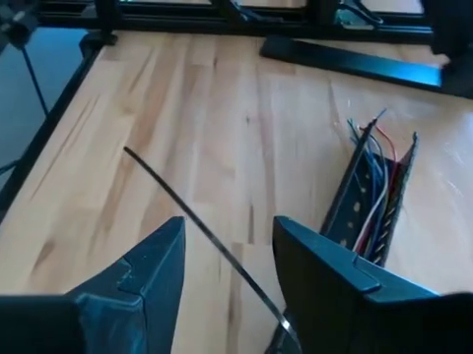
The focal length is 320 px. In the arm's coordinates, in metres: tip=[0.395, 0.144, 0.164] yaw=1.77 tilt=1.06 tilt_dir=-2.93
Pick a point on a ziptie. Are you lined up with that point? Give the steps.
Ziptie: at (208, 233)
Where the gripper would land if lowered straight down: (218, 350)
Offset right in the picture: about -0.006 m
Offset up in the picture: about 0.103 m
Picture right, in the arm's axes = (cos(yaw), sin(yaw)) = (cos(1.77), sin(1.77)) = (-0.198, 0.980)
Picture up, in the arm's axes = (-sin(yaw), cos(yaw)) = (-0.980, -0.198)
Move = offset right * picture right + offset up * picture up = -0.006 * (-0.198, 0.980) + 0.103 * (-0.980, -0.198) = (-0.100, -0.026) m
Target = tip + move = (0.395, 0.144) + (-0.100, -0.026) = (0.295, 0.118) m
Distance to move = sqrt((-0.100)^2 + (-0.026)^2) = 0.103 m
Lined up (within 0.02 m)? 0.103 >= 0.02, so no
